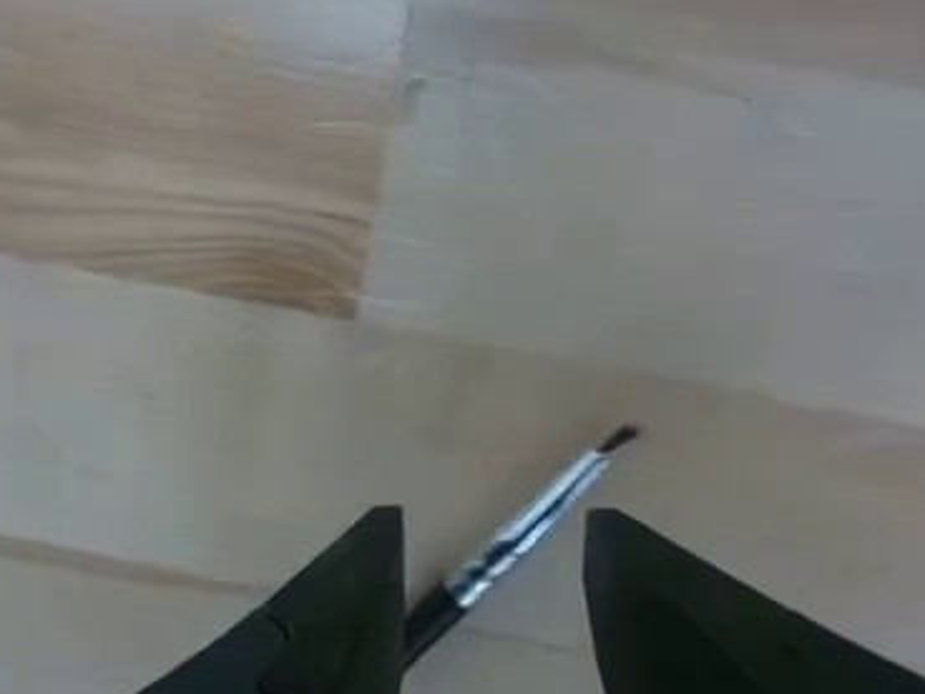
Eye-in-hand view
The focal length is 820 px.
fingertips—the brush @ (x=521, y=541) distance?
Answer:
1.4 centimeters.
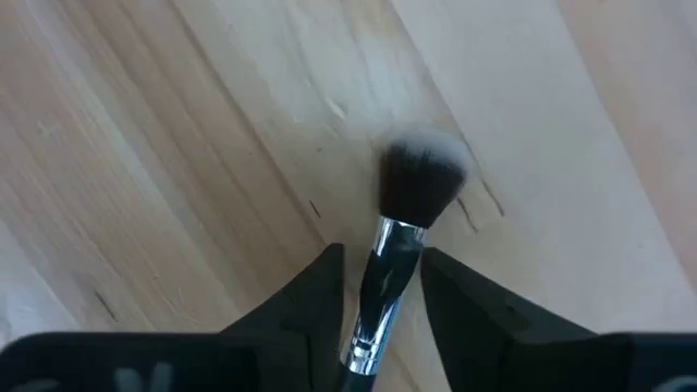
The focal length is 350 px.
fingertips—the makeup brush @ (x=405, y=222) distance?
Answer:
1.5 centimeters.
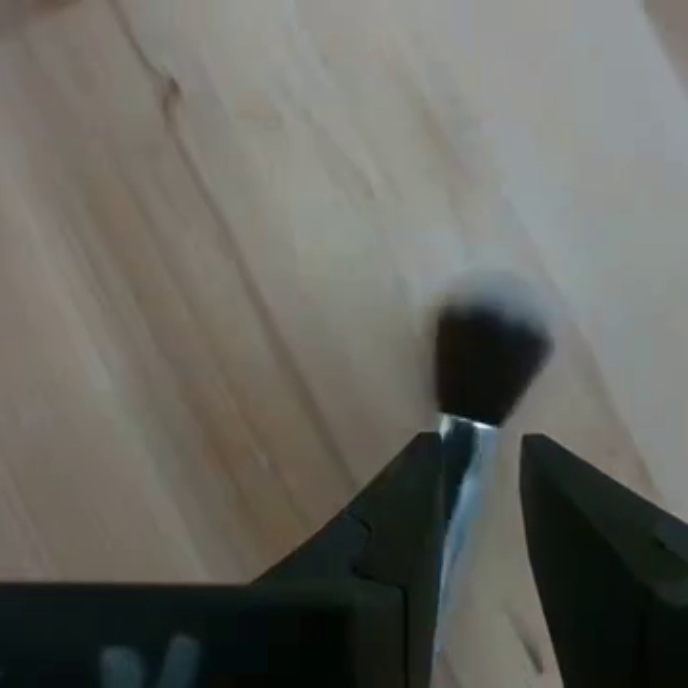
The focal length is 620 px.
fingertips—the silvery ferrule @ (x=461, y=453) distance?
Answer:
1.5 centimeters.
